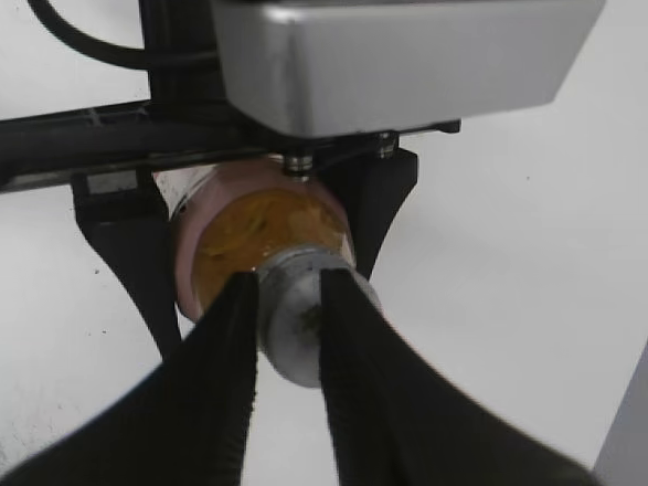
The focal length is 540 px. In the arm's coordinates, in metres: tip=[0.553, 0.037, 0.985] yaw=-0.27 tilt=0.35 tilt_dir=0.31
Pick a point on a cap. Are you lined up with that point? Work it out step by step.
Cap: at (296, 326)
Going straight down, the gripper lands at: (292, 314)
Error right in the picture ≈ -0.002 m
Error up in the picture ≈ 0.003 m
Picture right, in the arm's axes = (cos(yaw), sin(yaw)) = (cos(-0.27), sin(-0.27)) = (0.964, -0.267)
Picture up, in the arm's axes = (-sin(yaw), cos(yaw)) = (0.267, 0.964)
Move = error right · picture right + error up · picture up = -0.002 · (0.964, -0.267) + 0.003 · (0.267, 0.964) = (-0.001, 0.003) m
New position = tip + move = (0.553, 0.037) + (-0.001, 0.003) = (0.552, 0.040) m
Length of the move = √((-0.001)² + 0.003²) = 0.003 m
Lined up (within 0.02 m)? 0.003 < 0.02, so yes
